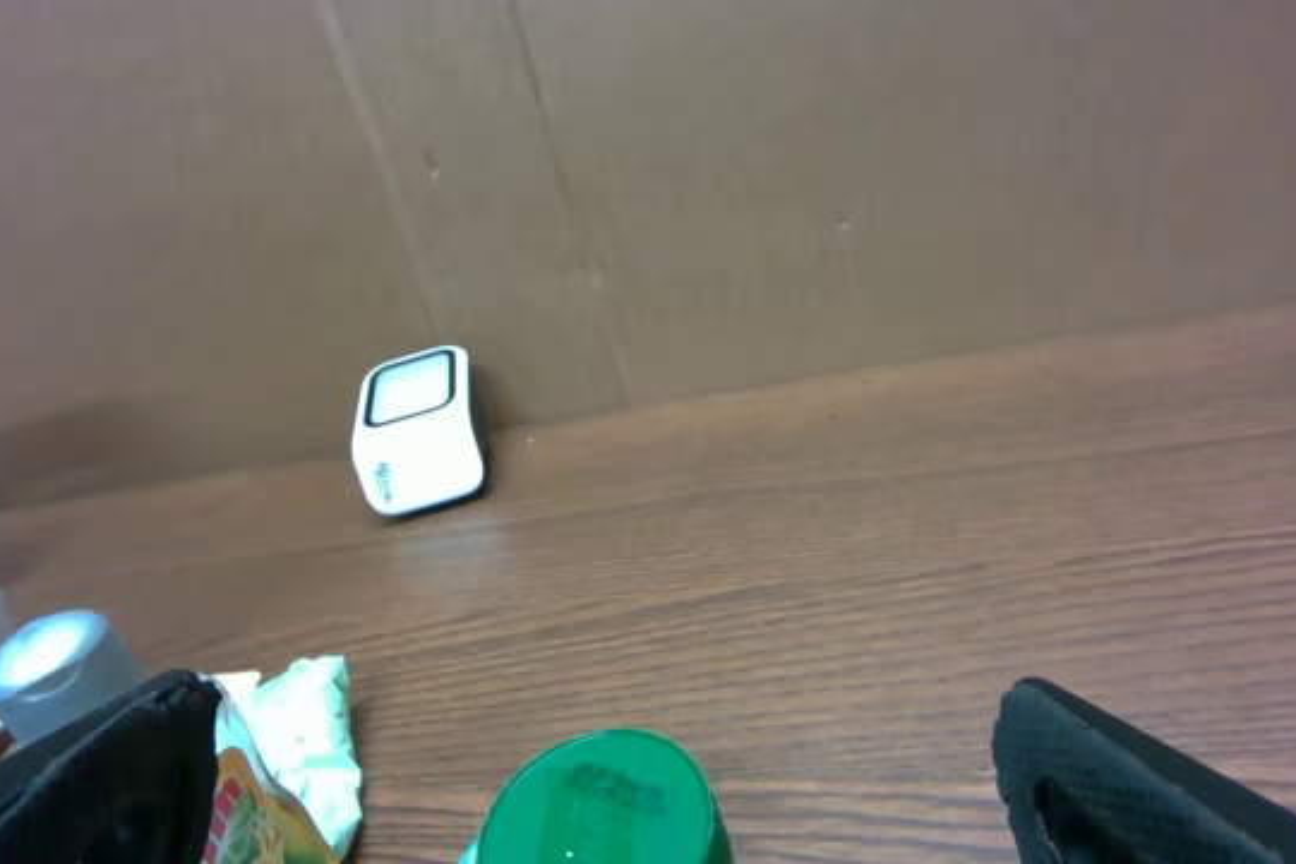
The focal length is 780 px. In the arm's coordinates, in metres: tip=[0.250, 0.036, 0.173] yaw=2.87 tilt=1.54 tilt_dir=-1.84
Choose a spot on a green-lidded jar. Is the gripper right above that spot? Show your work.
Green-lidded jar: at (608, 802)
Spot straight below the gripper: below the image
Gap right in the image ≈ -0.032 m
Gap up in the image ≈ 0.074 m
Image right, in the arm's axes = (cos(yaw), sin(yaw)) = (cos(2.87), sin(2.87)) = (-0.963, 0.268)
Image up, in the arm's axes = (-sin(yaw), cos(yaw)) = (-0.268, -0.963)
Move = gap right · image right + gap up · image up = -0.032 · (-0.963, 0.268) + 0.074 · (-0.268, -0.963) = (0.011, -0.080) m
New position = tip + move = (0.250, 0.036) + (0.011, -0.080) = (0.261, -0.044) m
Distance to move = √(0.011² + (-0.080)²) = 0.081 m
Lined up (within 0.02 m)? 0.081 ≥ 0.02, so no
